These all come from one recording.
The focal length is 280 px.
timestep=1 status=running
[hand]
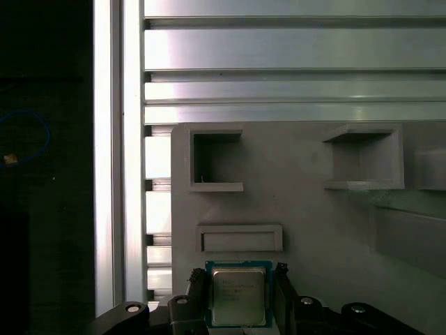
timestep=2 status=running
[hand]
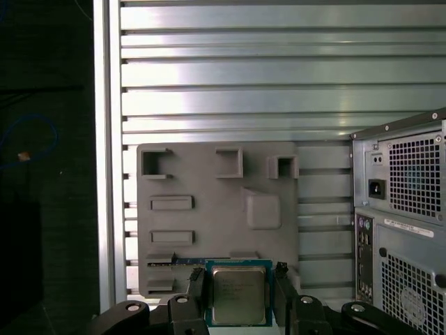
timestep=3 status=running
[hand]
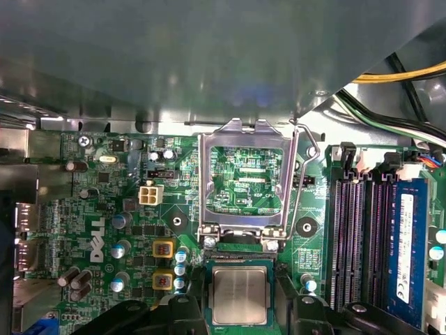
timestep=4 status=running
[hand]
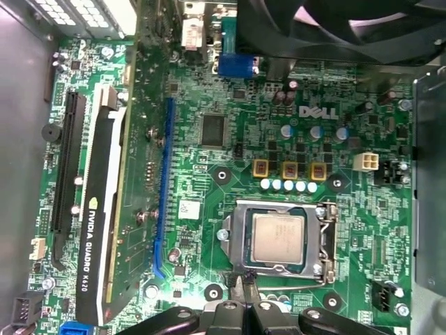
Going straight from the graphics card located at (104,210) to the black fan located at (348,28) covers 5.2 inches.
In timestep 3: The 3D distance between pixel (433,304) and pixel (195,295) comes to 4.8 inches.
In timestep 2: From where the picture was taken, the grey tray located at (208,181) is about 14.8 inches away.
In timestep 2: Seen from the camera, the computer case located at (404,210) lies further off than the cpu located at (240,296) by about 6.1 inches.
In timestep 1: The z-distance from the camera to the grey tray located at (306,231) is 7.7 inches.
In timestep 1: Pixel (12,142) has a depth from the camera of 41.4 inches.
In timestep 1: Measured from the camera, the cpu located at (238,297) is 5.7 inches away.
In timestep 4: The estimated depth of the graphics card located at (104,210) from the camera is 4.3 inches.
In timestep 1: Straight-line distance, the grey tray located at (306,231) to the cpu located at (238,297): 3.0 inches.
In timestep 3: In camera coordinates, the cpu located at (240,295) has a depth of 5.9 inches.
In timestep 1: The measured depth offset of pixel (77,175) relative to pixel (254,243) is 34.0 inches.
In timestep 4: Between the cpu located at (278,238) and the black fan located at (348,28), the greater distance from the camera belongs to the cpu.
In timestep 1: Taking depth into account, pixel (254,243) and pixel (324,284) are 2.4 inches apart.
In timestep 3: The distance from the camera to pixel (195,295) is 4.8 inches.
